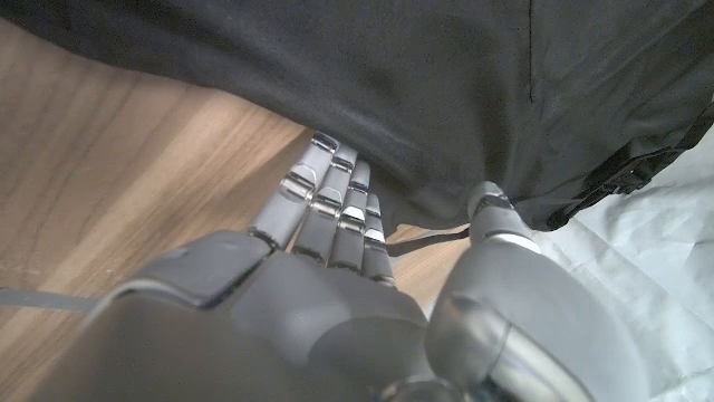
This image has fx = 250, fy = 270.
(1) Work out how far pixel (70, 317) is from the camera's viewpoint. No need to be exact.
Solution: It's roughly 16 centimeters from the lens.
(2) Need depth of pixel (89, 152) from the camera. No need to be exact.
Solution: It's about 11 centimeters away.
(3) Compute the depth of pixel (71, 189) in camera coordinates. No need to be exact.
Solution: Pixel (71, 189) sits about 12 centimeters away.
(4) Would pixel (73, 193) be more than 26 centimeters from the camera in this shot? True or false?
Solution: False
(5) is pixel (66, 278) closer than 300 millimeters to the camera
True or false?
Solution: True
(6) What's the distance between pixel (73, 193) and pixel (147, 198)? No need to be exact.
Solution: approx 3 centimeters
